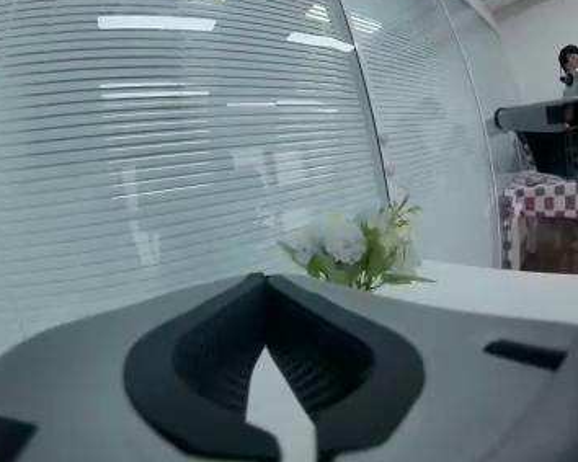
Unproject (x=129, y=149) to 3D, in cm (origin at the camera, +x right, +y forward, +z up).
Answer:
(-28.7, 37.3, 13.4)

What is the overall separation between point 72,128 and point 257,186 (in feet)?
1.244

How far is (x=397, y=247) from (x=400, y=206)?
62 mm

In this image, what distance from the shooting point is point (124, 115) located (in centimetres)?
35.7

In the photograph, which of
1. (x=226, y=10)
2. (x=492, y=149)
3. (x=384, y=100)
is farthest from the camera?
(x=492, y=149)

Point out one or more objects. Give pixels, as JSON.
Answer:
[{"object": "checked cloth", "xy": [549, 209]}]

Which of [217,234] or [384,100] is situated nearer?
[217,234]

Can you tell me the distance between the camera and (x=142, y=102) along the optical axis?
1.214 feet

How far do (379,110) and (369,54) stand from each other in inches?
8.01

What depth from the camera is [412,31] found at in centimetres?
82.6

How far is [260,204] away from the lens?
0.528 meters

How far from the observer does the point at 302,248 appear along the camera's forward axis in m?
0.314

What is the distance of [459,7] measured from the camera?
1.260m

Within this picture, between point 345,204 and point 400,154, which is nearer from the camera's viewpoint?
point 345,204

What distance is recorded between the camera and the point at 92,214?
14.02 inches

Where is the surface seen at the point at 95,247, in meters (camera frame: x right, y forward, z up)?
(-0.330, 0.366, -0.047)

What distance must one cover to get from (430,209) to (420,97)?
0.446m

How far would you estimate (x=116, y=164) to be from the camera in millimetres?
366
